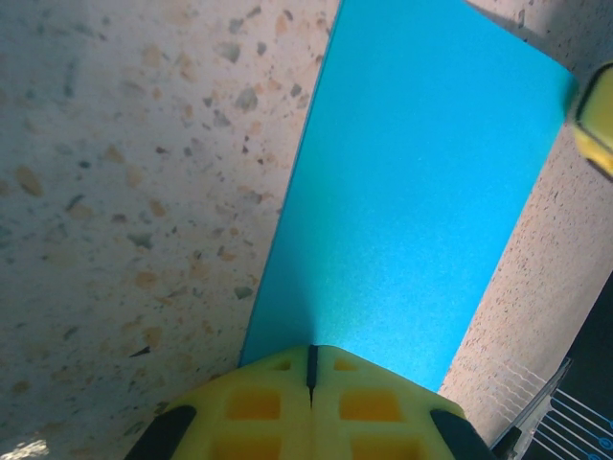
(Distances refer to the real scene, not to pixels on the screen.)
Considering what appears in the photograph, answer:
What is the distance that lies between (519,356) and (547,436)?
0.451 meters

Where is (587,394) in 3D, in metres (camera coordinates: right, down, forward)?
(0.431, 0.253, 0.566)

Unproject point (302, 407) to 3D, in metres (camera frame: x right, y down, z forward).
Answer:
(-0.001, 0.030, 0.062)

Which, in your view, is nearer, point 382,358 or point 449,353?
point 382,358

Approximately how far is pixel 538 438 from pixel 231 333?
73.9 centimetres

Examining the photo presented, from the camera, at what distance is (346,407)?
2.67 inches

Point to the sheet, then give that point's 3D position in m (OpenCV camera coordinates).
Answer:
[421,191], at (0.029, -0.010, 0.095)

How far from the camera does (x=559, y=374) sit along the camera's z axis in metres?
0.561

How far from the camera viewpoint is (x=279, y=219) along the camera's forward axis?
7.0cm

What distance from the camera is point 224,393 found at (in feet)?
0.220

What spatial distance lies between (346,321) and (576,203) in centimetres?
18.9

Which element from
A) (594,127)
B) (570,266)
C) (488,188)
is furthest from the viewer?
(570,266)

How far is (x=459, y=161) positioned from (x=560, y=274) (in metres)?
0.226

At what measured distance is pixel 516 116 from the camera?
112 millimetres

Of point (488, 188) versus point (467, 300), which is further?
point (467, 300)

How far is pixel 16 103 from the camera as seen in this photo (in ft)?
0.128

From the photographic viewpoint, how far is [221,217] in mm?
61

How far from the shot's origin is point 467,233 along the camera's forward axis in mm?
123
